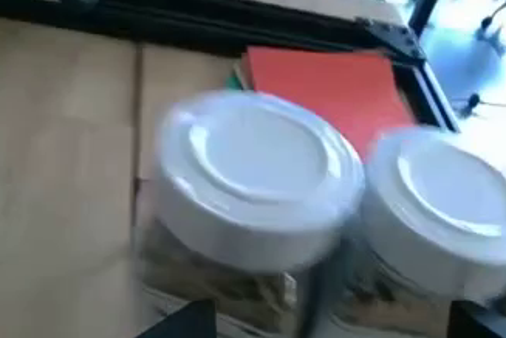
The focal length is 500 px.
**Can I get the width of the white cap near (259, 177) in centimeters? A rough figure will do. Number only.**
4

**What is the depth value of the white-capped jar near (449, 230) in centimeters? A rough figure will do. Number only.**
11

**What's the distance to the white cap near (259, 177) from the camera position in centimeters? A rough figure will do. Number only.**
10

